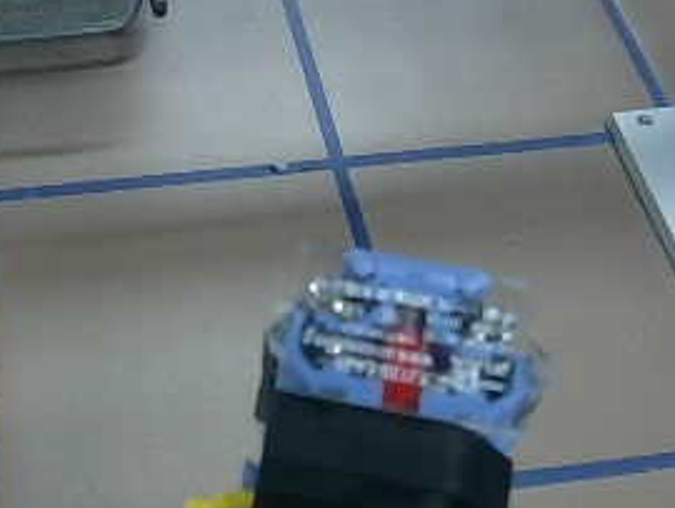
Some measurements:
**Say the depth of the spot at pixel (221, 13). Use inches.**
About 33.4 in from the camera.

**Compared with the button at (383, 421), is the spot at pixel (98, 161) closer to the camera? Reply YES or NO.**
NO

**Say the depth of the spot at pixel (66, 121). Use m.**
About 0.765 m.

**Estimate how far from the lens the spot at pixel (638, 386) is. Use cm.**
69.1 cm from the camera.

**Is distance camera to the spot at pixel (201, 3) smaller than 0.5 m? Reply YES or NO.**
NO

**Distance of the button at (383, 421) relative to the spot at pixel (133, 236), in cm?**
About 57.1 cm apart.

